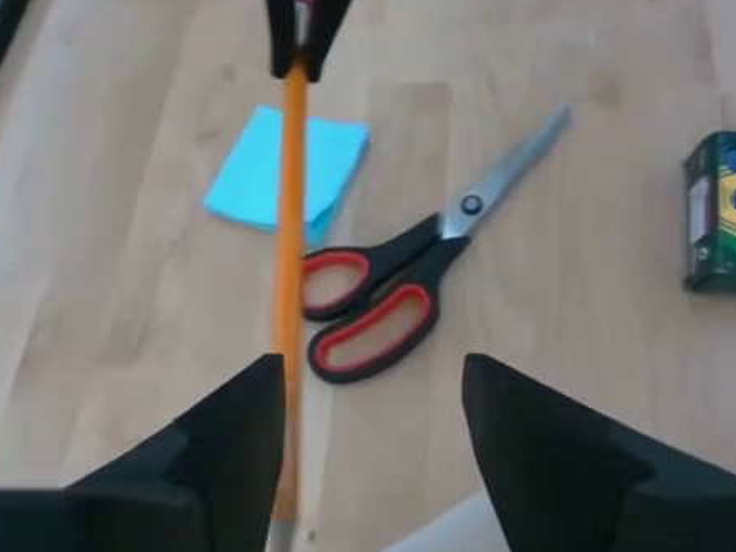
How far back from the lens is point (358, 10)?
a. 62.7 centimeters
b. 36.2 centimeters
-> b.
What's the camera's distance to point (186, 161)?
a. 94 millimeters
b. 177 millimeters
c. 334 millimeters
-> c.
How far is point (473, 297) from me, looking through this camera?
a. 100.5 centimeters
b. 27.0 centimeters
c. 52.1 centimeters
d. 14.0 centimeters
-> b.
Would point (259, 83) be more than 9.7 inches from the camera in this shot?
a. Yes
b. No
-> a.
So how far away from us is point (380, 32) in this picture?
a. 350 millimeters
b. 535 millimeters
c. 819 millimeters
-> a.
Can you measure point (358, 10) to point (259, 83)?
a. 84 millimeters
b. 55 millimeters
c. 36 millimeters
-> a.
